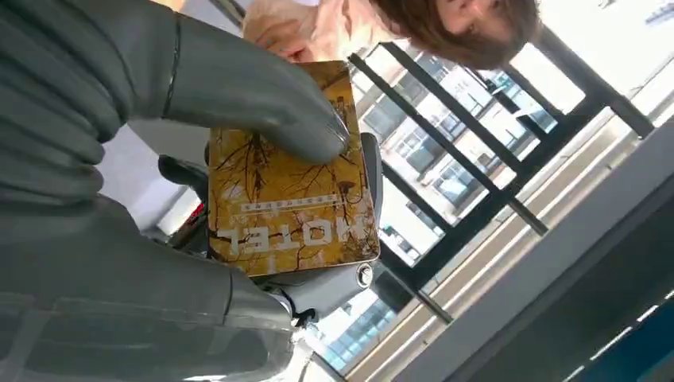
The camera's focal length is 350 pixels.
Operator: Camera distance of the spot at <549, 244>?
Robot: 281.8 centimeters
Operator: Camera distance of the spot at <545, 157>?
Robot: 306.9 centimeters
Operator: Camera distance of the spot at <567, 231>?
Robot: 279.9 centimeters
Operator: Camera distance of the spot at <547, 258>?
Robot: 281.1 centimeters
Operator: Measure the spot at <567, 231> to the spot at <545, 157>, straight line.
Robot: 68.5 centimeters
